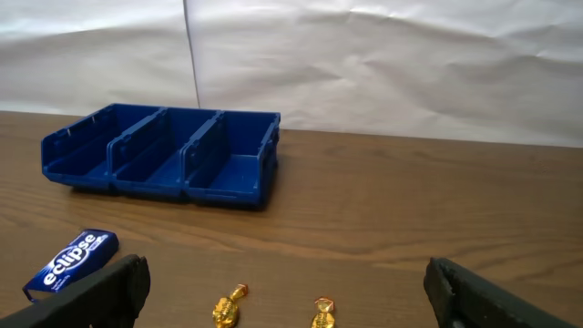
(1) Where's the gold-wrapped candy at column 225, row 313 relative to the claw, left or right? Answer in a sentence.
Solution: The lateral correction needed for the gold-wrapped candy at column 225, row 313 is to the left.
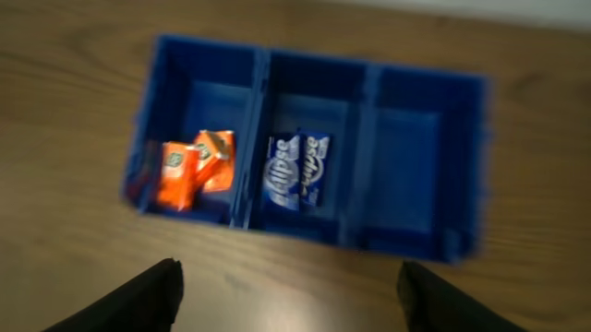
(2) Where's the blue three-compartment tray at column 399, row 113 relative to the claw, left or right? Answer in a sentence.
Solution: The lateral correction needed for the blue three-compartment tray at column 399, row 113 is to the right.
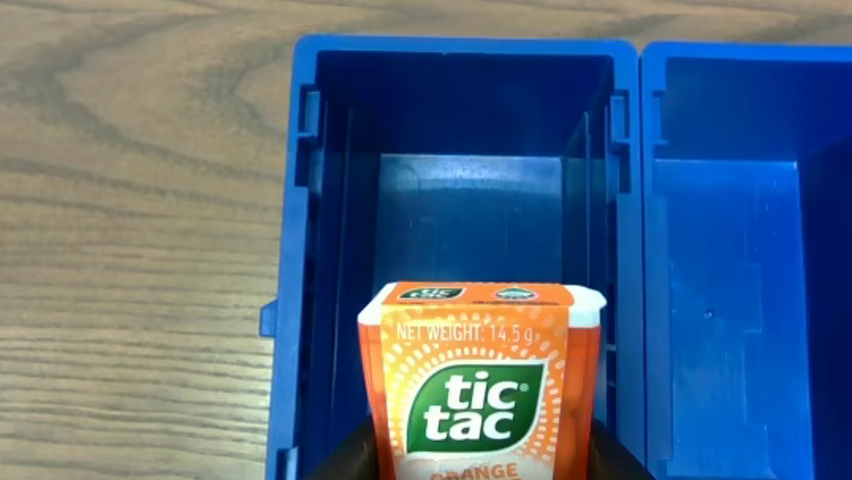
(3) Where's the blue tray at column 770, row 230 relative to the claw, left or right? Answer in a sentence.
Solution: The lateral correction needed for the blue tray at column 770, row 230 is to the right.
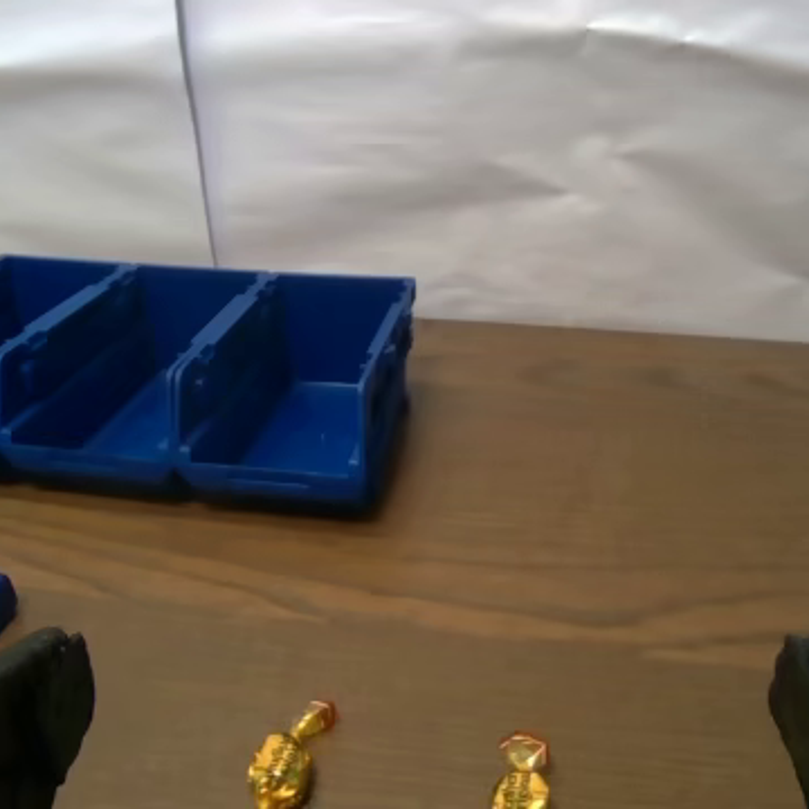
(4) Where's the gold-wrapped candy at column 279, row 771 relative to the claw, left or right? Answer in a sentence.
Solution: The lateral correction needed for the gold-wrapped candy at column 279, row 771 is to the left.
